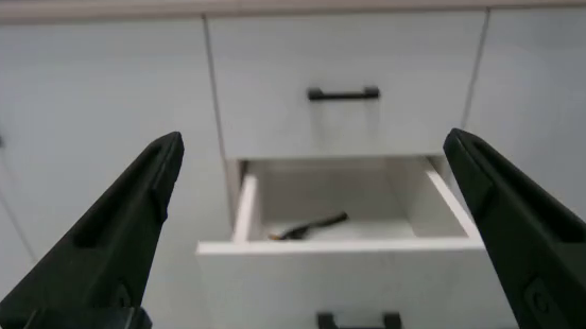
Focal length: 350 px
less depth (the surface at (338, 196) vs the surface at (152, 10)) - The surface at (152, 10).
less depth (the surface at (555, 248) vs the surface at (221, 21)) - The surface at (555, 248).
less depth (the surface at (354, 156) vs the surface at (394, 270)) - The surface at (394, 270).
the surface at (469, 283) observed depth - 41.0 centimeters.
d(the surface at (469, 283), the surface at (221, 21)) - 44.7 centimeters.
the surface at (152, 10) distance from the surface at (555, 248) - 47.1 centimeters.
